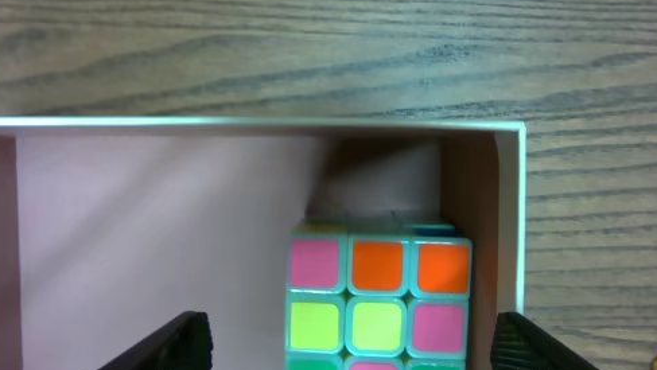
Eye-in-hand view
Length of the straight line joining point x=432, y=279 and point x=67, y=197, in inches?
Straight line: 6.4 inches.
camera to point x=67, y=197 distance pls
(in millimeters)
I'd say 197 millimeters.
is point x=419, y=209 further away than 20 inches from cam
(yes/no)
no
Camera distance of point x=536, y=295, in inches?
Roughly 7.3 inches.
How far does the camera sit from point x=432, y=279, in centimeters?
Somewhere near 13.1 centimeters.
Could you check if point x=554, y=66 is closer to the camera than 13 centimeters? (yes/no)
no
